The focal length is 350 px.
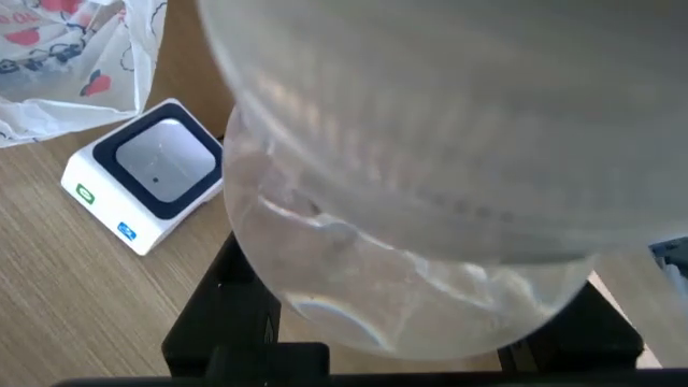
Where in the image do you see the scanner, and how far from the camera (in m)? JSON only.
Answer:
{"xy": [151, 172], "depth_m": 0.306}

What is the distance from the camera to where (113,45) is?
361 mm

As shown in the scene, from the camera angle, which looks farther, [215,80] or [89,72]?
[215,80]

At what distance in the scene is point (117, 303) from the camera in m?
0.308

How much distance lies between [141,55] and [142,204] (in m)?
0.141

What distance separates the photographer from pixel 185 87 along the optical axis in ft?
1.415

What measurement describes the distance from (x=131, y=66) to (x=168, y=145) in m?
0.101

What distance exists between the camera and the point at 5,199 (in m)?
0.288

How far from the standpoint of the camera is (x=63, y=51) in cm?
35.9

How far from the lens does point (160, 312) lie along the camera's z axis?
0.327m

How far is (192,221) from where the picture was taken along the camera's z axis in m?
0.378

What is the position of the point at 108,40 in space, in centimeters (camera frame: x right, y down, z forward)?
(-25.0, -16.0, 36.4)

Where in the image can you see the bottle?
(430, 183)

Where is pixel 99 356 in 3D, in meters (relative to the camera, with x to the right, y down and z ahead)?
(-0.204, 0.138, 0.287)

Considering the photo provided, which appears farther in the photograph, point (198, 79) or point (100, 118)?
point (198, 79)

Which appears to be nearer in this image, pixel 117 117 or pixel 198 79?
pixel 117 117

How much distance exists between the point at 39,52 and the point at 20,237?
0.191 metres

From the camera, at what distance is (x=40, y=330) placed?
0.887 ft

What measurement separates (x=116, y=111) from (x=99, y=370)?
0.221 m
